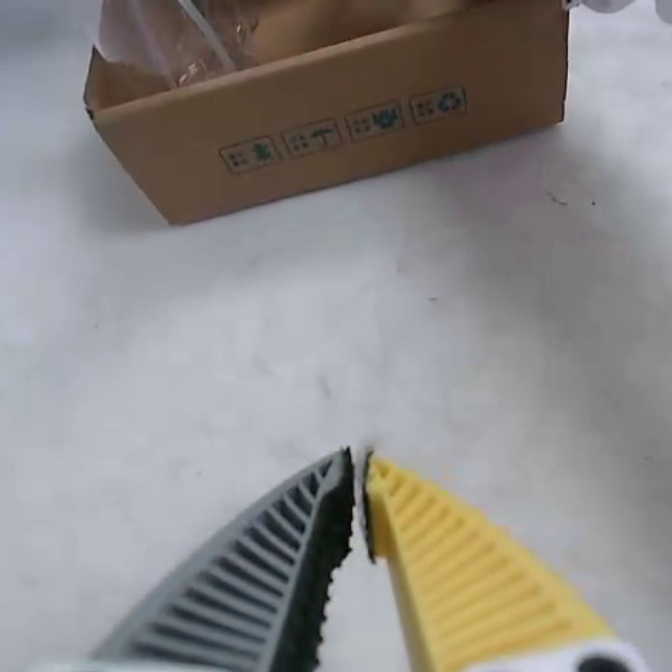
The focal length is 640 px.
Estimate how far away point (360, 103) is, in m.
0.247
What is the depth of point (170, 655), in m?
0.080
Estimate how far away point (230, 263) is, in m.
0.266
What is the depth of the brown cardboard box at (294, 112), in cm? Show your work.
Actual size ~ 18.4 cm
Endpoints: (87, 112), (564, 112)
Size in pixels = 564 - 87 = 477 px
Distance from the camera = focal length * actual size / size in pixels = 640 * 18.4 / 477 = 24.7 cm
